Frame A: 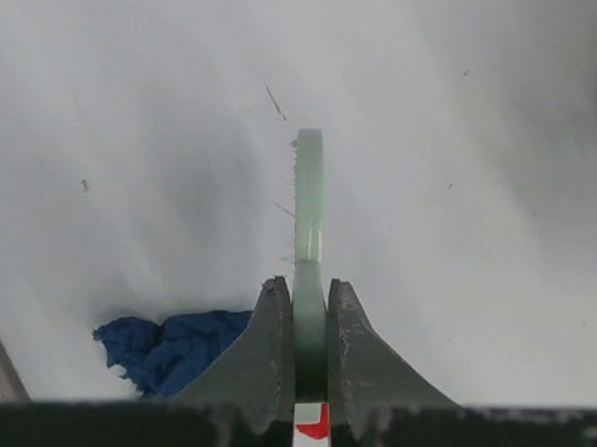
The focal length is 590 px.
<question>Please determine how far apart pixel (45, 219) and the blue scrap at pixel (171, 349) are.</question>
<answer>about 0.124 m</answer>
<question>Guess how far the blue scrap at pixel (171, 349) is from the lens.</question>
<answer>about 0.375 m</answer>
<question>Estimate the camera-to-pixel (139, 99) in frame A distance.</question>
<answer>about 0.387 m</answer>
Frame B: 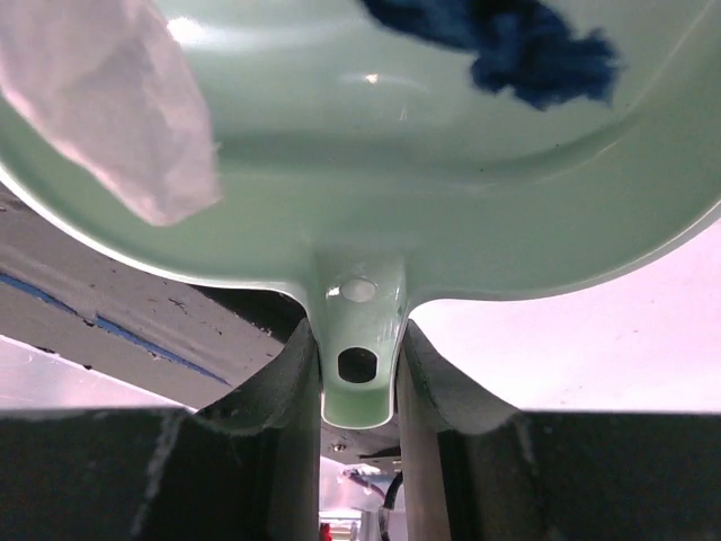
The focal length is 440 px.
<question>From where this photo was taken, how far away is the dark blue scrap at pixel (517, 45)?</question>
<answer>about 0.089 m</answer>
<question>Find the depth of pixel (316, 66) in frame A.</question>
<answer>about 0.373 m</answer>
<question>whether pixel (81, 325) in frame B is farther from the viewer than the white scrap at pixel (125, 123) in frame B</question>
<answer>yes</answer>
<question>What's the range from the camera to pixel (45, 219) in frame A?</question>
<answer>about 0.401 m</answer>
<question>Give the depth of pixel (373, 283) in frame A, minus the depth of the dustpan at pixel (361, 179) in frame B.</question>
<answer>0.263 m</answer>
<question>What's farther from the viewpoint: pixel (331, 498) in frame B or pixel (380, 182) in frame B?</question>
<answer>pixel (331, 498) in frame B</answer>
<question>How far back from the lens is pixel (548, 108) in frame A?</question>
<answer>about 0.360 m</answer>
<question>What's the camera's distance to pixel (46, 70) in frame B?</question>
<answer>about 0.091 m</answer>
